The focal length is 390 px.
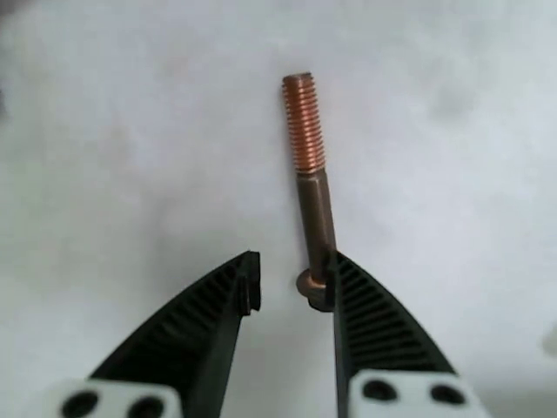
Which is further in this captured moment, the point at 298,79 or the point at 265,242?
the point at 265,242

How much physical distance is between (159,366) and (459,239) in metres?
0.107

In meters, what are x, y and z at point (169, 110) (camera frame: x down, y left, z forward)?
(-0.030, 0.034, 0.123)

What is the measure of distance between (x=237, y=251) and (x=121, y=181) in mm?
46

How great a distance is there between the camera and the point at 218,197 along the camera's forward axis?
133 mm

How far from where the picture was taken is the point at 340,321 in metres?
0.098

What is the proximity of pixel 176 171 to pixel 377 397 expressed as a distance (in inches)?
3.56

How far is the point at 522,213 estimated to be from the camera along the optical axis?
0.442 ft

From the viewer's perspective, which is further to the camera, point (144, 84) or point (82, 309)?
point (82, 309)

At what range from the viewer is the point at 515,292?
0.481ft

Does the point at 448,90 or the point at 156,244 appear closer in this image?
the point at 448,90

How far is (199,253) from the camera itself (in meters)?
0.142

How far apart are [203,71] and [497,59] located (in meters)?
0.087

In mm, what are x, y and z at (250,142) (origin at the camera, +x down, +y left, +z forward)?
(-21, 9, 126)

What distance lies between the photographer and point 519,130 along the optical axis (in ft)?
0.406

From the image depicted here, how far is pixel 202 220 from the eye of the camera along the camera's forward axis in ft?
0.449

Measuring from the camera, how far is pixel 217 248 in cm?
14.1

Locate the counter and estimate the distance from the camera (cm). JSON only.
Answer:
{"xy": [131, 131], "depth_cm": 12.5}
